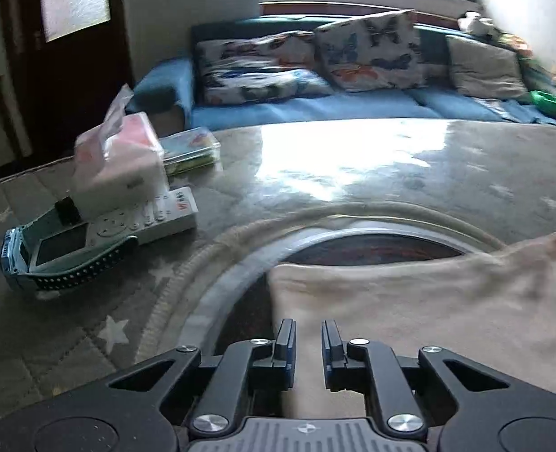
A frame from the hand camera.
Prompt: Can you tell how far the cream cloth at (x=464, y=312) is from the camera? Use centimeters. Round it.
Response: 19 cm

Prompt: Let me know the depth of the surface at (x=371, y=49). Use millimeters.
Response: 1595 mm

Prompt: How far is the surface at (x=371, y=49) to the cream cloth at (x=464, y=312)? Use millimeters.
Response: 1782 mm

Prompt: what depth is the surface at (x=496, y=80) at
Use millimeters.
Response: 1663 mm

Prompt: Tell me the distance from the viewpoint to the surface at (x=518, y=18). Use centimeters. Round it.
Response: 177 cm

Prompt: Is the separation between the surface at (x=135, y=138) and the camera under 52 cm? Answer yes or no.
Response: yes

